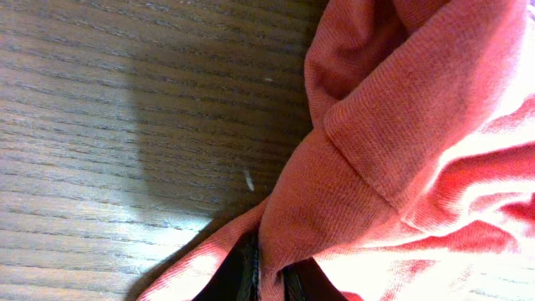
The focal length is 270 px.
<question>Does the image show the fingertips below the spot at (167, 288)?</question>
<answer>No</answer>
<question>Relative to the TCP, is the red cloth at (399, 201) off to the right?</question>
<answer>Yes</answer>
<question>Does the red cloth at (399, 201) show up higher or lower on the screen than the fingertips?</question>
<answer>Higher</answer>
